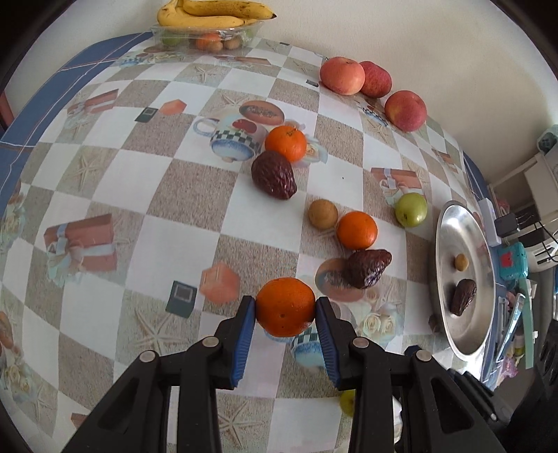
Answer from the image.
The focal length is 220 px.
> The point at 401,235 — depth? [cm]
22.2cm
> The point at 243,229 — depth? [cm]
16.9cm
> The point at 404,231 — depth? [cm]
22.5cm
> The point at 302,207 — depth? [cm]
19.1cm
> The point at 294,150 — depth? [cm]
17.7cm
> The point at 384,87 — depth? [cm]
27.1cm
